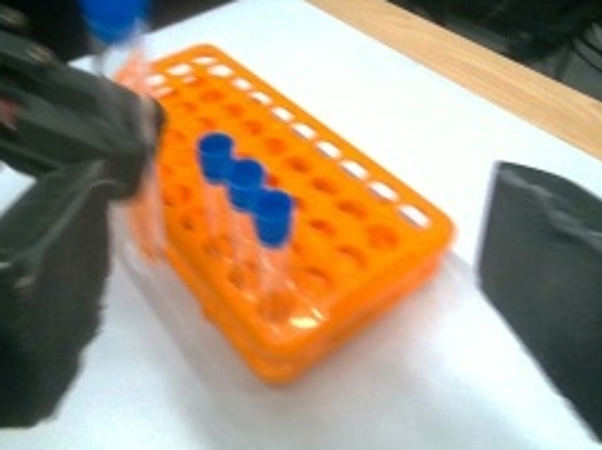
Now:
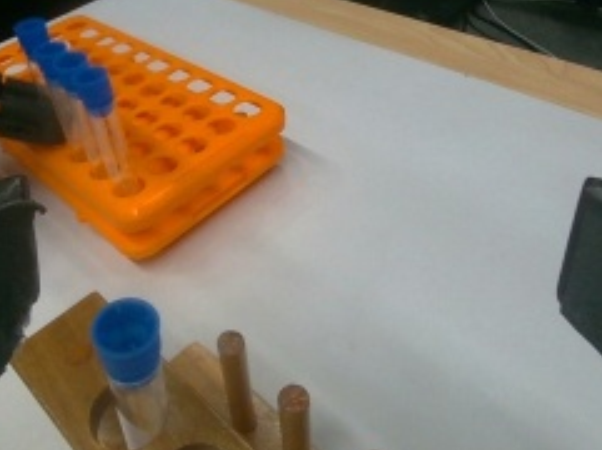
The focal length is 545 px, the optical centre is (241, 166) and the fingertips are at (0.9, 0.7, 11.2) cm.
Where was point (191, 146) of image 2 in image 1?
[347, 257]
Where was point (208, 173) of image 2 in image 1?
[367, 300]
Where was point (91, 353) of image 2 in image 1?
out of view
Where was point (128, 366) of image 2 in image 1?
out of view
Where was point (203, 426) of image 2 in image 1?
out of view
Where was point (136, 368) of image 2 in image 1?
out of view
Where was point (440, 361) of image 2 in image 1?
out of view
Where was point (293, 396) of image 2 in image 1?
out of view
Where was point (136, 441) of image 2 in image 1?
out of view
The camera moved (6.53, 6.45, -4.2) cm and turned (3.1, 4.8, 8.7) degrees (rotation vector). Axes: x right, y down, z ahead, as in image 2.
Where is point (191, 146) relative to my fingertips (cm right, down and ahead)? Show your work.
Match in image 1: (347, 257)
Lens distortion: small
Corrected for the turn = (347, 257) rotated by (-3.1, -4.8, -8.7) degrees = (316, 272)
Parallax in y = 272 - 146 = 126 px
Pixels from centre = 272 - 166 = 106 px
Depth = (focal length · move down - pixels from centre · move ahead) / parallax = (545 · 6.45 - 106 · (-4.2)) / 126 = (3515.25 - (-445.2)) / 126 = 3960.45 / 126 = 31.4 cm
Right of the camera = (x - centre x) · depth / focal length = (191 - 241) · 31.4 / 545 = -2.9 cm
Down from the camera = (y - centre y) · depth / focal length = (146 - 166) · 31.4 / 545 = -1.2 cm
Offset = (right, down, depth) - fingertips = (-2.9, -1.2, 31.4) - (0.9, 0.7, 11.2) = (-3.8, -1.9, 20.2) cm
Between the fingers? no
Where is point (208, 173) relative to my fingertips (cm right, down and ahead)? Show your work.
Match in image 1: (367, 300)
Lens distortion: small
Corrected for the turn = (367, 300) rotated by (-3.1, -4.8, -8.7) degrees = (342, 312)
Parallax in y = 312 - 173 = 139 px
Pixels from centre = 312 - 166 = 146 px
Depth = (focal length · move down - pixels from centre · move ahead) / parallax = (545 · 6.45 - 146 · (-4.2)) / 139 = (3515.25 - (-613.2)) / 139 = 4128.45 / 139 = 29.7 cm
Right of the camera = (x - centre x) · depth / focal length = (208 - 241) · 29.7 / 545 = -1.8 cm
Down from the camera = (y - centre y) · depth / focal length = (173 - 166) · 29.7 / 545 = 0.4 cm
Offset = (right, down, depth) - fingertips = (-1.8, 0.4, 29.7) - (0.9, 0.7, 11.2) = (-2.7, -0.3, 18.5) cm
Between the fingers? no
